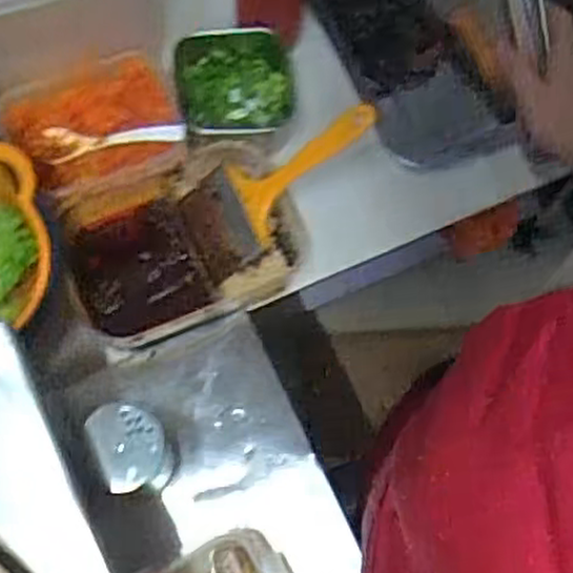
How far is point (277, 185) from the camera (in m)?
0.646
